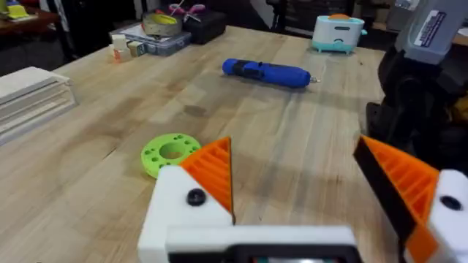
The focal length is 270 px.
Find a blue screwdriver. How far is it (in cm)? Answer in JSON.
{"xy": [288, 76], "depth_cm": 58.5}
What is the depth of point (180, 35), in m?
0.76
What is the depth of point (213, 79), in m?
0.62
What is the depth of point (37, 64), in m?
2.53
